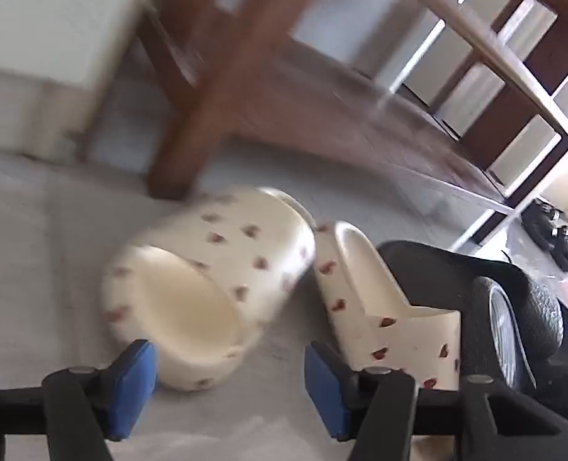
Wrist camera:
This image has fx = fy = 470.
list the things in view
cream patterned slippers, dark footwear, brown wooden furniture, grey floor, gripper fingers

Estimate, in the real 3D scene, the distance from the cream heart-printed slipper @ (206, 288) to pixel (21, 140). [inches] No need to be exact.
8 inches

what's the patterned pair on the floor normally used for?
wearing on the feet

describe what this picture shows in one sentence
A pair of cream slippers with small reddish heart-like prints sits on a grey floor beside dark footwear, with brown wooden furniture behind and blue-tipped gripper fingers in front.

